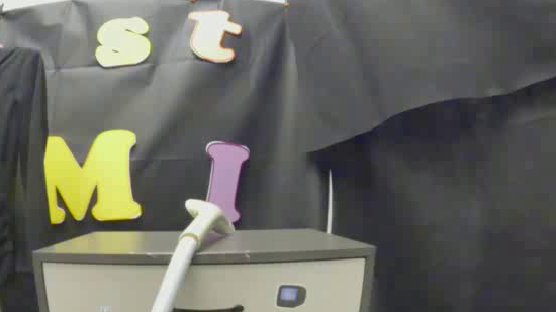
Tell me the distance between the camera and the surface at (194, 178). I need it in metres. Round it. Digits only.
0.98
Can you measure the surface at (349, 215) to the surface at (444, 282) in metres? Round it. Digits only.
0.42
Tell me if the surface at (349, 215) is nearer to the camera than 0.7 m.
no
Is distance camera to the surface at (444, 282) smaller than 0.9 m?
yes
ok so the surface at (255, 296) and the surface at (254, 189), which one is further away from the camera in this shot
surface at (254, 189)
